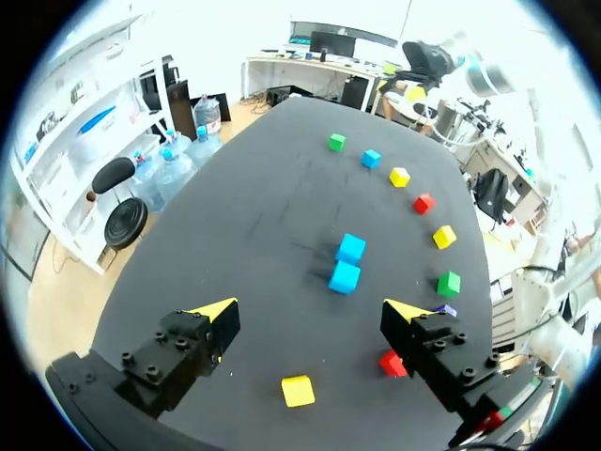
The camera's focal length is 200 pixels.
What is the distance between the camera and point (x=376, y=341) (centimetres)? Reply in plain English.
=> Point (x=376, y=341) appears at a camera distance of 22.1 cm.
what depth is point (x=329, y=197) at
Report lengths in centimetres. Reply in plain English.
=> From where the picture was taken, point (x=329, y=197) is about 35.4 cm away.
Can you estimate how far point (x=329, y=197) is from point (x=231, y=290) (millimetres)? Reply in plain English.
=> As the crow flies, point (x=231, y=290) to point (x=329, y=197) is 227 mm.
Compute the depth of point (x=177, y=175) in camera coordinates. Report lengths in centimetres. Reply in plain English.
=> The distance from the camera to point (x=177, y=175) is 88.1 cm.
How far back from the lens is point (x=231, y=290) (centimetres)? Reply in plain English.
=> The estimated depth of point (x=231, y=290) from the camera is 23.8 cm.
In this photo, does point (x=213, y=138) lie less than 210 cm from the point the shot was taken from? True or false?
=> true
